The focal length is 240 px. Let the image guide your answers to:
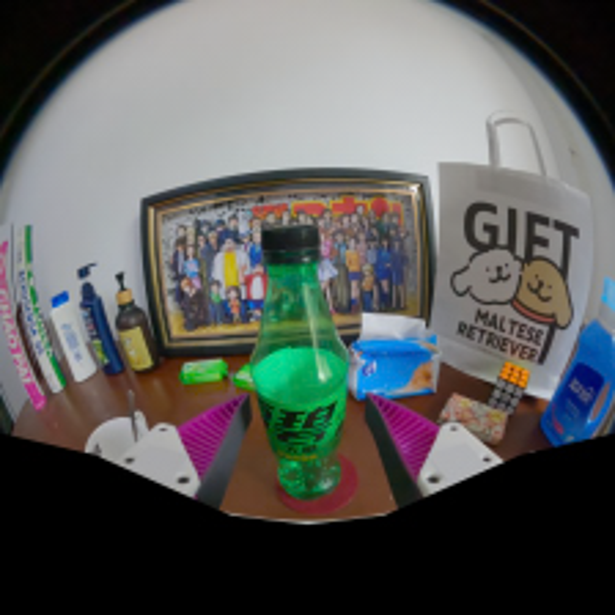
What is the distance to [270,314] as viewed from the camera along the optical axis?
131mm

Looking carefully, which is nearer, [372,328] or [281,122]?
[372,328]

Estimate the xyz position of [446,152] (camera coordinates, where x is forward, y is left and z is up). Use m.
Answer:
(0.446, -0.361, 0.403)

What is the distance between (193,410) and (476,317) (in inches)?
18.68

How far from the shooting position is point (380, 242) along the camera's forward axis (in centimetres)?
45.9

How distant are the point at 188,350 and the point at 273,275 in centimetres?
41.5

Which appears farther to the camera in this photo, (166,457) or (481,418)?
(481,418)

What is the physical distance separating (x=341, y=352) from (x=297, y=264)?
0.057 m

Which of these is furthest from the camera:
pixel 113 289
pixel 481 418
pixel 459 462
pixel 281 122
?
pixel 113 289

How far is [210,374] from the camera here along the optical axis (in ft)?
1.270

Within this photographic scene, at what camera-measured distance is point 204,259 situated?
0.437 m

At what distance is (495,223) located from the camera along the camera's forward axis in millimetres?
258

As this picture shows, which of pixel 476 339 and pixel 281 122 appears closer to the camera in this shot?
pixel 476 339

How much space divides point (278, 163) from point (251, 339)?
0.372m

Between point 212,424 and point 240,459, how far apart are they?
0.185 meters

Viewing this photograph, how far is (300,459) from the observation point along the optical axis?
0.487ft

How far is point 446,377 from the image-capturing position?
1.157 feet

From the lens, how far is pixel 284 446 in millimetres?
143

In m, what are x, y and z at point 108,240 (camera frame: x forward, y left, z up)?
(0.438, 0.521, 0.173)

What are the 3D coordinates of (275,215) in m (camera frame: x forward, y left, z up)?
(0.437, 0.062, 0.175)

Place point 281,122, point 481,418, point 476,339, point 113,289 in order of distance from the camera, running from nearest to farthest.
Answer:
point 481,418 → point 476,339 → point 281,122 → point 113,289

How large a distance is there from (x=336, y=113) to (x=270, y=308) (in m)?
0.524

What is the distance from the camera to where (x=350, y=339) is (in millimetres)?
477
